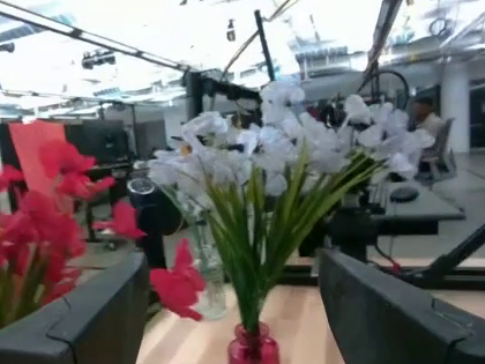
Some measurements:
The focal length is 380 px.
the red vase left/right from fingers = 0.040 m to the right
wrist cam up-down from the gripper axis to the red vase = 0.205 m down
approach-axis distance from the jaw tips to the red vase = 0.198 m
